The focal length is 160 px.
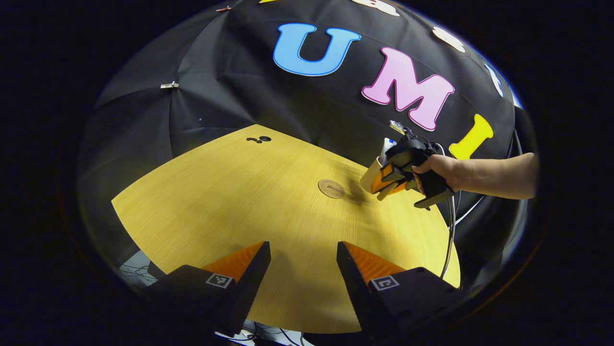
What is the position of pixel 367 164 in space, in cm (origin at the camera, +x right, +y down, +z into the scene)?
(29.5, -6.8, 70.5)

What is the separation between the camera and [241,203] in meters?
0.305

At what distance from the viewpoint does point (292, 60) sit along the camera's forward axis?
0.429 meters

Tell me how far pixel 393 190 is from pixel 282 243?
1.029 ft

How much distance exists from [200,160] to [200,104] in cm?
39.5

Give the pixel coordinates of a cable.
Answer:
[452,234]

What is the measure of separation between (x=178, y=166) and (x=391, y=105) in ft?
2.475

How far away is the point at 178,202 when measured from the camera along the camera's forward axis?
23.2cm

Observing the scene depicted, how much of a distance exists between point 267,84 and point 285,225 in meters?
0.610

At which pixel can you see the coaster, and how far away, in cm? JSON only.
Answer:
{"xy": [331, 188], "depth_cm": 46.7}

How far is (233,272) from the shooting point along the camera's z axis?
0.087 m

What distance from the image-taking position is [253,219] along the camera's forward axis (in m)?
0.280

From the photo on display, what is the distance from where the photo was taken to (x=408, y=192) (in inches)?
24.60

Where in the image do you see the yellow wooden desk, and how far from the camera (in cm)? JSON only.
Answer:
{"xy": [230, 202], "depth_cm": 29.4}

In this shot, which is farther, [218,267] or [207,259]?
[207,259]

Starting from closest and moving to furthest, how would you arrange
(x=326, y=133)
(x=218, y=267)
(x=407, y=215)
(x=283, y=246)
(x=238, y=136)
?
(x=218, y=267), (x=283, y=246), (x=407, y=215), (x=238, y=136), (x=326, y=133)

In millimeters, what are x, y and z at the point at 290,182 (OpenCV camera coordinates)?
(-44, 17, 427)

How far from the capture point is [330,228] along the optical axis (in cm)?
32.6

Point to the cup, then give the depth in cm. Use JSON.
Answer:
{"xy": [370, 174], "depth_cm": 39.8}

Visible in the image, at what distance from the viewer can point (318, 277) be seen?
0.699 feet

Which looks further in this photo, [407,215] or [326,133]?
[326,133]
